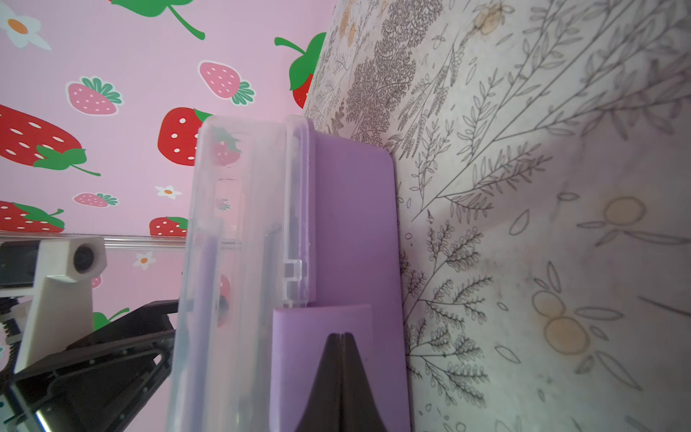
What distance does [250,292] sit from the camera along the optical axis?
0.415 ft

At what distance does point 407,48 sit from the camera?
0.582 feet

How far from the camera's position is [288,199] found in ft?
0.45

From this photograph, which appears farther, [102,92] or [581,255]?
[102,92]

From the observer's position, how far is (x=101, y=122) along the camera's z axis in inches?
18.91

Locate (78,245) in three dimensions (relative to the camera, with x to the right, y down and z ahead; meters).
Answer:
(-0.204, 0.025, 0.187)

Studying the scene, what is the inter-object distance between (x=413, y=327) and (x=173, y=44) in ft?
1.66

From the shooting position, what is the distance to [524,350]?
9.5 cm

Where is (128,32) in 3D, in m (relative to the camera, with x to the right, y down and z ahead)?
(-0.324, -0.253, 0.366)

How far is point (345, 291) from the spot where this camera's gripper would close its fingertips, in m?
0.05

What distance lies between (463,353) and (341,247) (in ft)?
0.26

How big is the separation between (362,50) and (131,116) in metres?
0.49

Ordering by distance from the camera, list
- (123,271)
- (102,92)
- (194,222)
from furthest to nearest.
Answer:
1. (123,271)
2. (102,92)
3. (194,222)

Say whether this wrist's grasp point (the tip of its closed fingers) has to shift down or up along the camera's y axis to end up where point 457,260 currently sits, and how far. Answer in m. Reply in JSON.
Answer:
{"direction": "up", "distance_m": 0.026}

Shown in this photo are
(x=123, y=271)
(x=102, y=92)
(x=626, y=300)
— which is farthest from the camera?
(x=123, y=271)

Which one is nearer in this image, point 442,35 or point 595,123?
point 595,123

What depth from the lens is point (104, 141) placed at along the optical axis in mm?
518

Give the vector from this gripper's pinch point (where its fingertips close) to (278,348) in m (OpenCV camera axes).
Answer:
(-0.028, 0.008, 0.016)

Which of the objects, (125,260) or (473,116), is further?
(125,260)

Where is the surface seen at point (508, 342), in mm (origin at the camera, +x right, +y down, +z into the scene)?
(69, 51, 101)

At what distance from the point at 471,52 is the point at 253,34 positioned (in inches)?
15.09

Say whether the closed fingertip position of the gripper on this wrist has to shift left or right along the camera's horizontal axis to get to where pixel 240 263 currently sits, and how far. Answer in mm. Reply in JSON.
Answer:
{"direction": "left", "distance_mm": 52}

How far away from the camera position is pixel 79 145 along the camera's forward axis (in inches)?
20.30

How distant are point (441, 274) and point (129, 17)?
518 millimetres

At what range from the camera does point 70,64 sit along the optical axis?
0.39 m

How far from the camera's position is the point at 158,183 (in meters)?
0.65

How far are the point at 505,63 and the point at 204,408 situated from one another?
20.8cm
